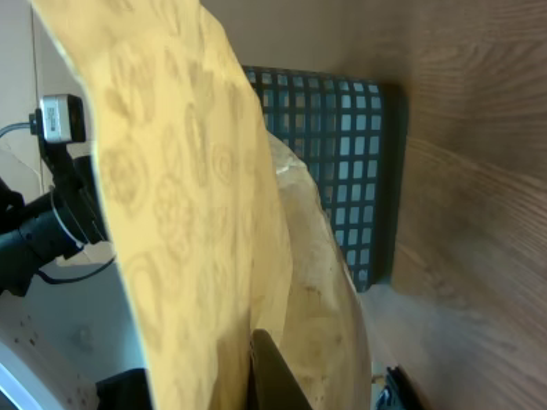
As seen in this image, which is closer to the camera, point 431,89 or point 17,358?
point 17,358

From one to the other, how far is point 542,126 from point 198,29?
0.41m

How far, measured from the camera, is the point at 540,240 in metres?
0.40

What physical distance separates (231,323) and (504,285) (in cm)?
43.7

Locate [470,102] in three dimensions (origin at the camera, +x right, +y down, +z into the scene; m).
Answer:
(0.214, -0.112, 0.501)

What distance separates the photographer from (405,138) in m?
0.66

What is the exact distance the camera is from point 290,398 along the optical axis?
0.07 m

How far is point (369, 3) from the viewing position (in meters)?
0.80

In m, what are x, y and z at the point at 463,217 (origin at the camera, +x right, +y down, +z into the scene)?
(0.211, 0.013, 0.518)

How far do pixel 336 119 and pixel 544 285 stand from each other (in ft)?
1.14

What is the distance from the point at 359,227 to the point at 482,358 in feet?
0.92

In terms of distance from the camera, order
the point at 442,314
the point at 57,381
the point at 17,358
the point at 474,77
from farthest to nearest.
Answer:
1. the point at 442,314
2. the point at 474,77
3. the point at 57,381
4. the point at 17,358

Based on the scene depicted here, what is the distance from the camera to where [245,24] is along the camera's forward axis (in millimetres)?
955

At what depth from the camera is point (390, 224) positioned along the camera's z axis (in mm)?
715

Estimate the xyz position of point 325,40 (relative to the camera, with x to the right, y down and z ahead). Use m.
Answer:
(0.114, -0.367, 0.997)

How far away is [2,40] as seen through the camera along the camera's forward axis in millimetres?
830

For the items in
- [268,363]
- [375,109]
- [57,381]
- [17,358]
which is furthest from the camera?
[375,109]

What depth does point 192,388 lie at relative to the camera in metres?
0.06

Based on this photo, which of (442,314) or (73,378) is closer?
(73,378)

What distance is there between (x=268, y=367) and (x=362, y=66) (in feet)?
2.70

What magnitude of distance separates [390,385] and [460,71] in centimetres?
45.1

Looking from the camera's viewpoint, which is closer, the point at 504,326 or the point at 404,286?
the point at 504,326

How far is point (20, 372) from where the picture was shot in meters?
0.43
